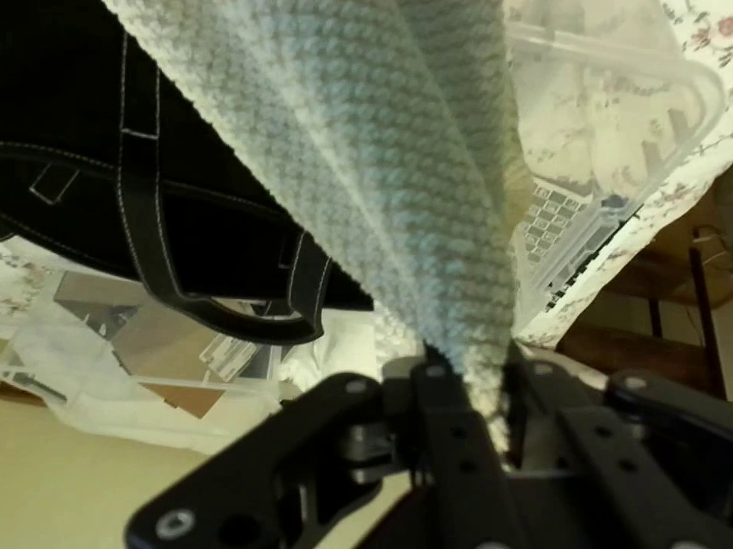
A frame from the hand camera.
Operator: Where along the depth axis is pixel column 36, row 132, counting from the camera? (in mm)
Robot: 368 millimeters.
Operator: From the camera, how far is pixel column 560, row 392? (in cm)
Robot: 11.8 centimeters.
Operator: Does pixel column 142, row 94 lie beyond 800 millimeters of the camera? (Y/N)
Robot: N.
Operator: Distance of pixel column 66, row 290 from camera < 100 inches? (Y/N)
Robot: Y.
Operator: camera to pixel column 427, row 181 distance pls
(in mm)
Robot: 135 millimeters.
